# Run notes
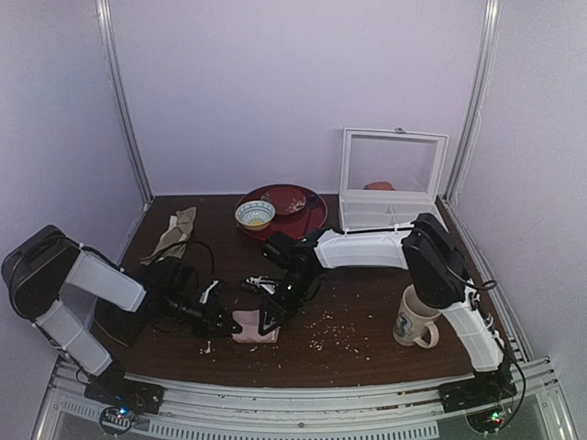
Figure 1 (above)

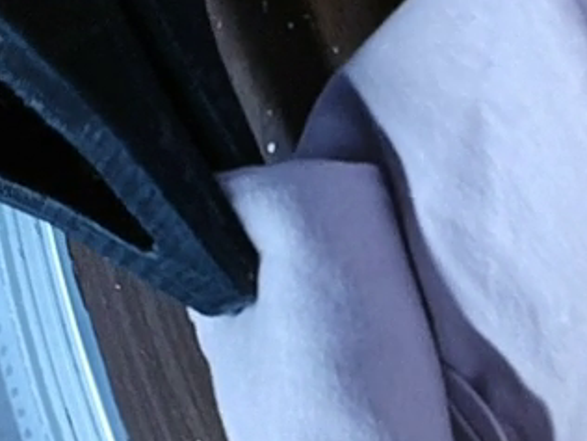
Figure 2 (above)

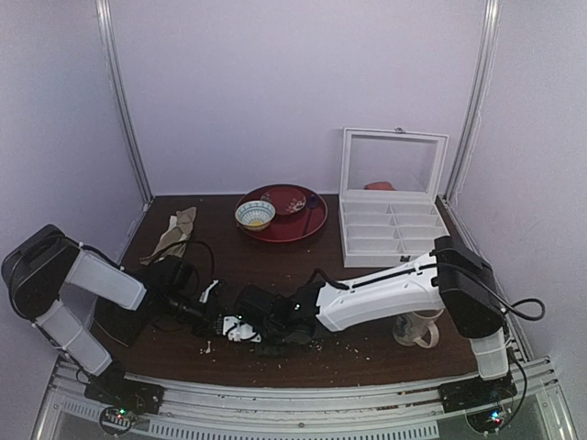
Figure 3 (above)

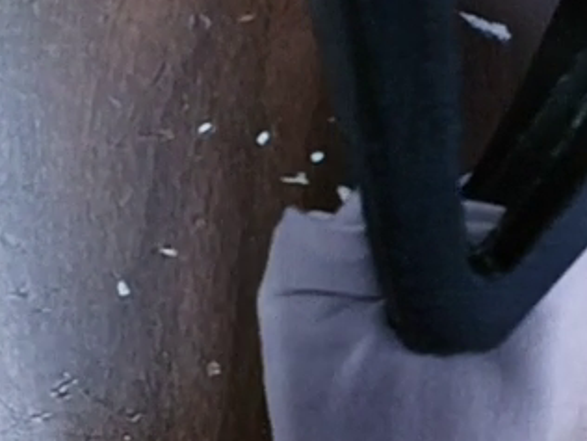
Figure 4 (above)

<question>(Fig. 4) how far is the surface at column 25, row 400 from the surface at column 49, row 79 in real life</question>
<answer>The surface at column 25, row 400 lies at a distance from the surface at column 49, row 79 of about 5.3 cm.</answer>
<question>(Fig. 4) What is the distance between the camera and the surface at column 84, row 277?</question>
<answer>Judging by eye, the surface at column 84, row 277 is 10.0 cm from the camera.</answer>
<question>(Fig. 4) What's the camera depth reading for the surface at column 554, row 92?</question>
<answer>Relative to the camera, the surface at column 554, row 92 sits at a depth of 7.5 cm.</answer>
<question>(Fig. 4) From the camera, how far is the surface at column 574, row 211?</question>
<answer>The scene depth at the surface at column 574, row 211 is 7.0 cm.</answer>
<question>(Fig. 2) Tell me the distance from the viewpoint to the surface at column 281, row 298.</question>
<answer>The depth of the surface at column 281, row 298 is 8.8 cm.</answer>
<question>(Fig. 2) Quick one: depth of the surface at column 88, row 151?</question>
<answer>The scene depth at the surface at column 88, row 151 is 8.0 cm.</answer>
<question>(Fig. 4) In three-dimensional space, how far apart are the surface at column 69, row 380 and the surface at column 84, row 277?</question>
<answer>The real-world distance between the surface at column 69, row 380 and the surface at column 84, row 277 is approximately 1.7 cm.</answer>
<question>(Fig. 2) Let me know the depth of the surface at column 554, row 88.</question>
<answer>The distance from the camera to the surface at column 554, row 88 is 7.5 cm.</answer>
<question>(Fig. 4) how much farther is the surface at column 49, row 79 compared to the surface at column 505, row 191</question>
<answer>The range offset of the surface at column 49, row 79 beyond the surface at column 505, row 191 is 2.3 cm.</answer>
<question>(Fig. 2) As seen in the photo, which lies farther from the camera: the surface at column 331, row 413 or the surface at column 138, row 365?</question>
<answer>Of the surface at column 331, row 413 and the surface at column 138, row 365, the more remote from the camera is the surface at column 138, row 365.</answer>
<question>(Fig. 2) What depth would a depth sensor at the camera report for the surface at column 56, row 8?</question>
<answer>The surface at column 56, row 8 is at a depth of 7.0 cm.</answer>
